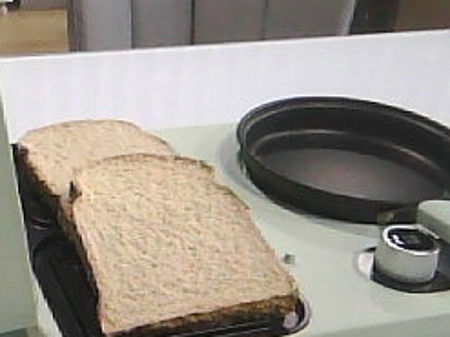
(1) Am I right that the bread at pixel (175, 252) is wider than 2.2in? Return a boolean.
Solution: true
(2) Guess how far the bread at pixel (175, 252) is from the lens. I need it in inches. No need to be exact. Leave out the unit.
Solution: 19
